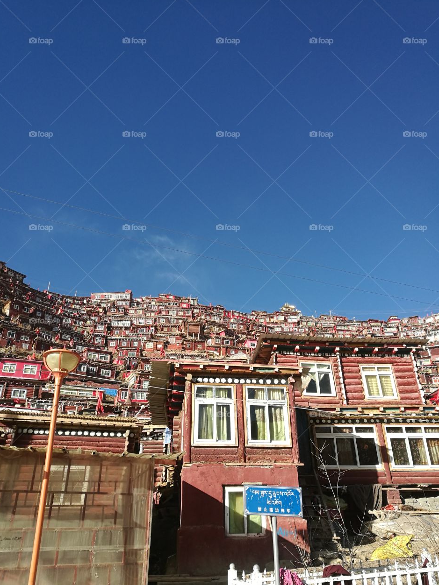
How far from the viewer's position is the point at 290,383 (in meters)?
17.5

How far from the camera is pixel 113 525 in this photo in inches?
443

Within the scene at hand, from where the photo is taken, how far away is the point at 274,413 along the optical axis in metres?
17.0

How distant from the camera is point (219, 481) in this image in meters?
15.3

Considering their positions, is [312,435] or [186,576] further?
[312,435]

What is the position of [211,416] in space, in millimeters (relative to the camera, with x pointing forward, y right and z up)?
(16614, -339, -5310)

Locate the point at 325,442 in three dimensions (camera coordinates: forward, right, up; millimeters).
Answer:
(21267, 5760, -8249)

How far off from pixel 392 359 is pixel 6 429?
23302 millimetres

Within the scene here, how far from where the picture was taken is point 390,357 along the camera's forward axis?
25.7m

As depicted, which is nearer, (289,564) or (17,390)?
(289,564)

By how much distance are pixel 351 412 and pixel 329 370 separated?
3.18 metres

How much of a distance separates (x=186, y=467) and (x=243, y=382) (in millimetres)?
4235

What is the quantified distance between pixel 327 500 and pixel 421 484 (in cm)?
532

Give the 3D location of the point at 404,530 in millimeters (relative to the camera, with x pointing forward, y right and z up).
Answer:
(16605, 7887, -10189)

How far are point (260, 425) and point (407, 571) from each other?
8878 millimetres

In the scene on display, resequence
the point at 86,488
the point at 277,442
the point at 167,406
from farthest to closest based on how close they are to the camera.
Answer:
1. the point at 167,406
2. the point at 277,442
3. the point at 86,488

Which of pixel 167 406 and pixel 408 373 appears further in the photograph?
pixel 408 373

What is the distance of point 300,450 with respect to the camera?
66.6ft

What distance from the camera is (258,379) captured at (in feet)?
57.2

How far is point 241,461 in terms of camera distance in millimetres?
15859

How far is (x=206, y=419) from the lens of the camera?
54.2 ft

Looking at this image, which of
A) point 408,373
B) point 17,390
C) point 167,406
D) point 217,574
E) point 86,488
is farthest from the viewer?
point 17,390

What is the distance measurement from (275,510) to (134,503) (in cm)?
593
